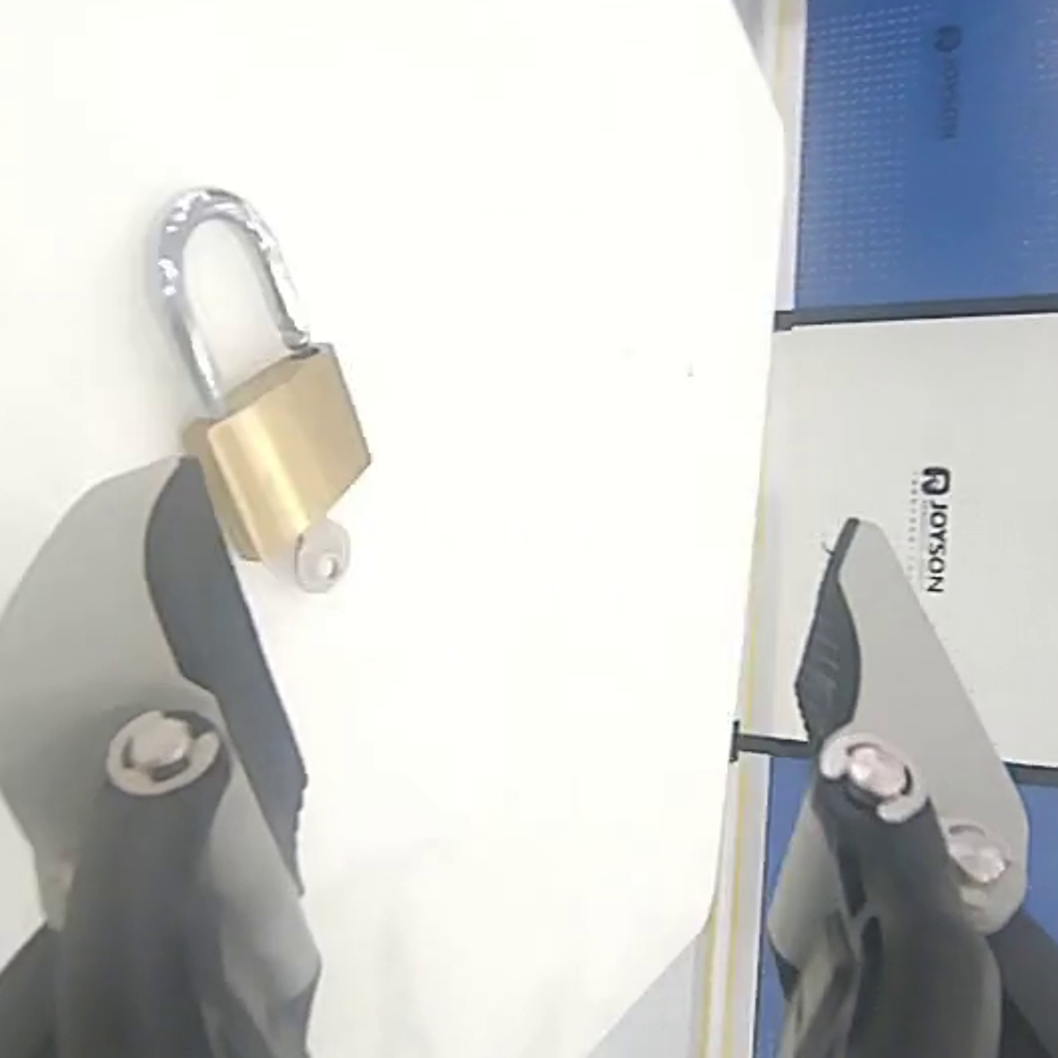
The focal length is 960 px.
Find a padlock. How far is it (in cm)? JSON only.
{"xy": [283, 441], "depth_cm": 21.8}
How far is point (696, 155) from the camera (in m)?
0.536
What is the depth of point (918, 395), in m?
3.108
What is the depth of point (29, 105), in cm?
16.7
